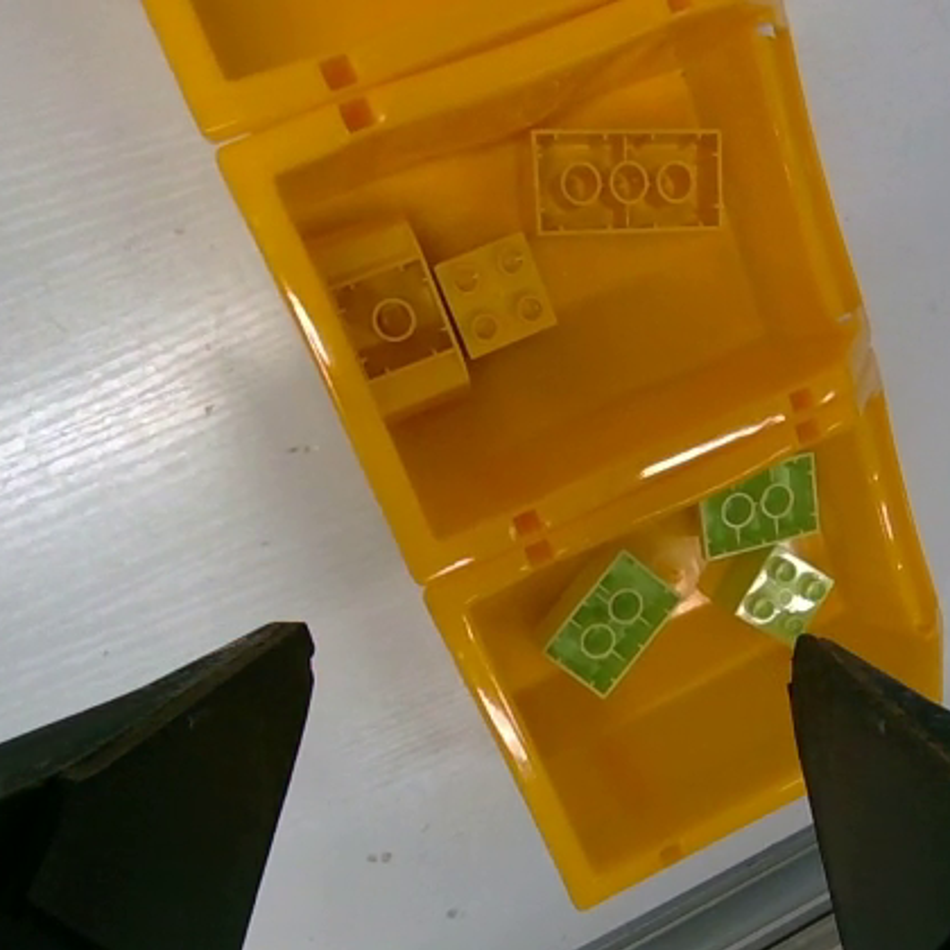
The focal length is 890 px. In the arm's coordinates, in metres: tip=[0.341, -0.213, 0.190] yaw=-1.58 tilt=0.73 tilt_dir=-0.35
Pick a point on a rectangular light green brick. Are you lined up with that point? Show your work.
Rectangular light green brick: at (770, 507)
Spot straight below the gripper: (456, 542)
Gap right in the image ≈ 0.124 m
Gap up in the image ≈ -0.003 m
Image right, in the arm's axes = (cos(yaw), sin(yaw)) = (cos(-1.58), sin(-1.58)) = (-0.009, -1.000)
Image up, in the arm's axes = (-sin(yaw), cos(yaw)) = (1.000, -0.009)
Move = gap right × image right + gap up × image up = 0.124 × (-0.009, -1.000) + (-0.003) × (1.000, -0.009) = (-0.004, -0.124) m
Goal = tip + move = (0.341, -0.213) + (-0.004, -0.124) = (0.337, -0.337) m
Distance to move = √((-0.004)² + (-0.124)²) = 0.124 m
Lined up (within 0.02 m)? 0.124 ≥ 0.02, so no
